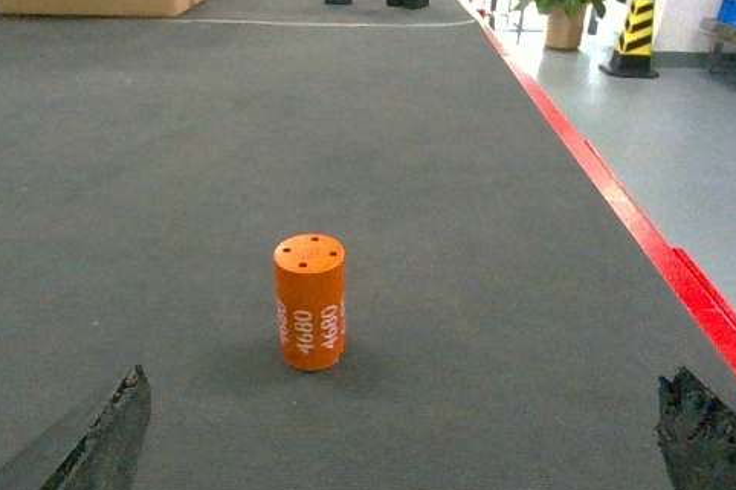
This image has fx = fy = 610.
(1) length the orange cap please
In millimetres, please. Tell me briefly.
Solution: Roughly 90 mm.
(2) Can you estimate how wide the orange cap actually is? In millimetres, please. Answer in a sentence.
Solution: That'd be about 42 mm.
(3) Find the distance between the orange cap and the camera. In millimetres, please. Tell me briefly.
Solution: Close to 373 mm.
